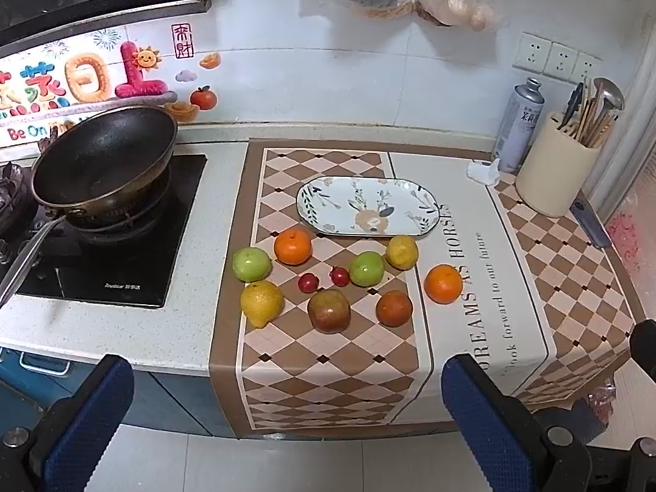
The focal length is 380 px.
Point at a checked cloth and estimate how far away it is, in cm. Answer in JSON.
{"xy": [320, 382], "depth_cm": 52.5}
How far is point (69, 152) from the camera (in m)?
0.68
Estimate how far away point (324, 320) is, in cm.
52.0
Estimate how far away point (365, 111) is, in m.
0.81
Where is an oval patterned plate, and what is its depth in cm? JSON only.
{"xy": [314, 199], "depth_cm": 72.2}
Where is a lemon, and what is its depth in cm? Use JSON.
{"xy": [401, 252], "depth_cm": 59.7}
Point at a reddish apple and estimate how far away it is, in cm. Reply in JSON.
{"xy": [328, 310], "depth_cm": 51.7}
